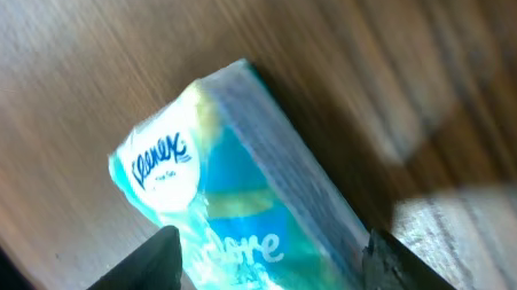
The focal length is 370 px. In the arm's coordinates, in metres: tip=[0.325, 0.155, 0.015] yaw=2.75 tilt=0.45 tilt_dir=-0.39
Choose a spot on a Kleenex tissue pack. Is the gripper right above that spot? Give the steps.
Kleenex tissue pack: pixel (214, 169)
Going straight down, the gripper lands at: (271, 246)
Offset right in the picture ≈ -0.014 m
Offset up in the picture ≈ 0.020 m
Picture right, in the arm's axes = (cos(yaw), sin(yaw)) = (cos(2.75), sin(2.75)) = (-0.924, 0.382)
Picture up, in the arm's axes = (-sin(yaw), cos(yaw)) = (-0.382, -0.924)
Move = offset right × picture right + offset up × picture up = -0.014 × (-0.924, 0.382) + 0.020 × (-0.382, -0.924) = (0.005, -0.024) m
New position = tip + move = (0.325, 0.155) + (0.005, -0.024) = (0.330, 0.131) m
Distance to move = √(0.005² + (-0.024)²) = 0.025 m
Lined up (within 0.02 m)? 0.025 ≥ 0.02, so no
